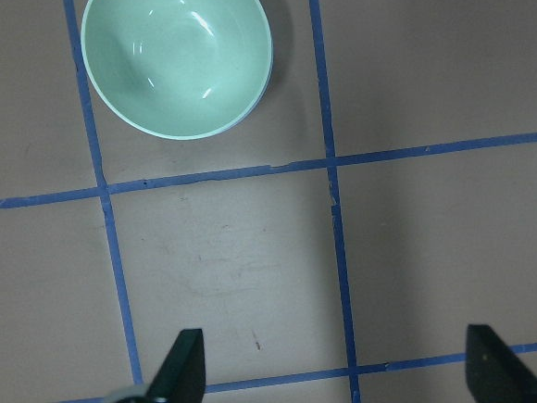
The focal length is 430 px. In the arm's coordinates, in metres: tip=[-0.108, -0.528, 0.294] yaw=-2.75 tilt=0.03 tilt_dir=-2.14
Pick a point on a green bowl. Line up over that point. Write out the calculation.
Green bowl: at (178, 53)
Going straight down, the gripper lands at: (304, 210)
Gap right in the image ≈ -0.122 m
Gap up in the image ≈ 0.161 m
Image right, in the arm's axes = (cos(yaw), sin(yaw)) = (cos(-2.75), sin(-2.75)) = (-0.924, -0.382)
Image up, in the arm's axes = (-sin(yaw), cos(yaw)) = (0.382, -0.924)
Move = gap right × image right + gap up × image up = -0.122 × (-0.924, -0.382) + 0.161 × (0.382, -0.924) = (0.174, -0.102) m
Target = tip + move = (-0.108, -0.528) + (0.174, -0.102) = (0.066, -0.630) m
Length of the move = √(0.174² + (-0.102)²) = 0.202 m
Lined up before the move (within 0.02 m)? 0.202 ≥ 0.02, so no
